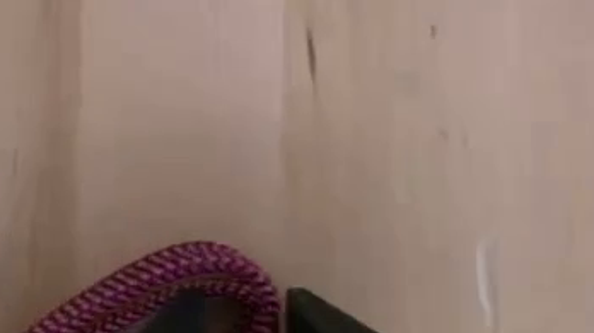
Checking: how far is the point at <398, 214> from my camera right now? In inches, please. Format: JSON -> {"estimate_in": 4.7}
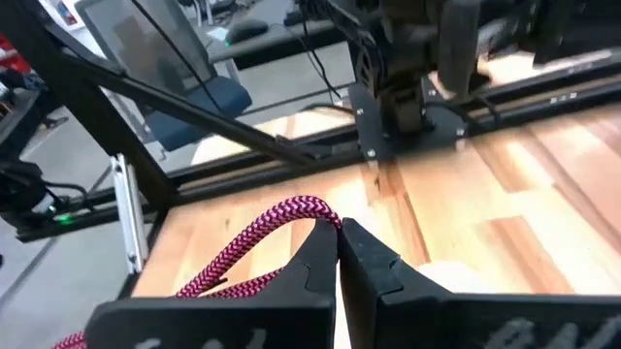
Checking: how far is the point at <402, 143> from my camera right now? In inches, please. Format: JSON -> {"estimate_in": 15.2}
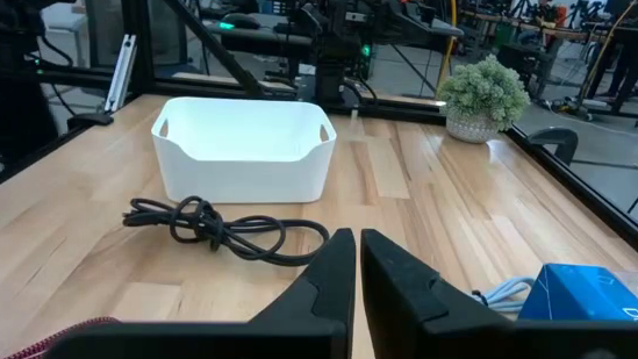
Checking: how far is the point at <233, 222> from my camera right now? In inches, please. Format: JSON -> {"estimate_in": 14.7}
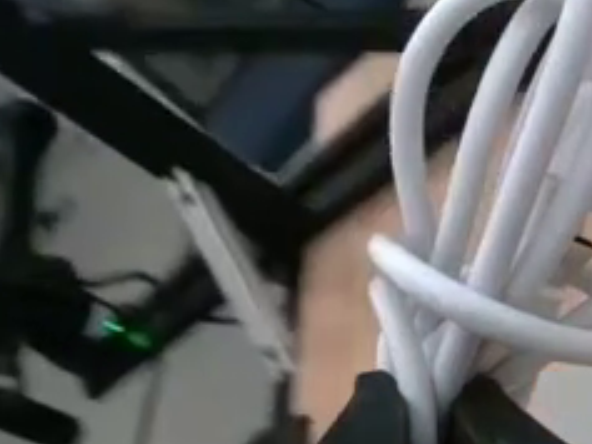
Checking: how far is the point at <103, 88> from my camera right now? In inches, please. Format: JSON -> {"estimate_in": 19.4}
